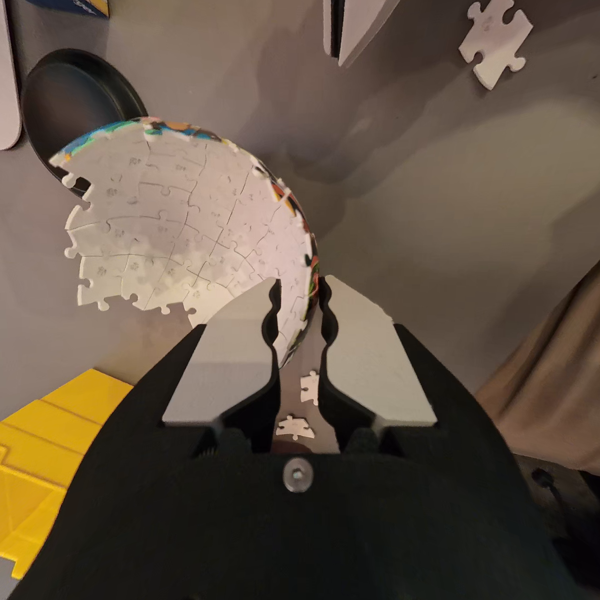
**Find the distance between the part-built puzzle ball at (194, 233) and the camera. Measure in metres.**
0.157 m

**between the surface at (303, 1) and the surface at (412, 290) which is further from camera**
The surface at (412, 290)

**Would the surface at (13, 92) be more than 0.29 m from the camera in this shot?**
No

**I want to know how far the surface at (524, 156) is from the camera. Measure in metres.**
0.150 m

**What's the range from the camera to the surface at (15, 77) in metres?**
0.166 m

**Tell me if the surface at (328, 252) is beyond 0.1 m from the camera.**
Yes

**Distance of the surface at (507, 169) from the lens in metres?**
0.154 m

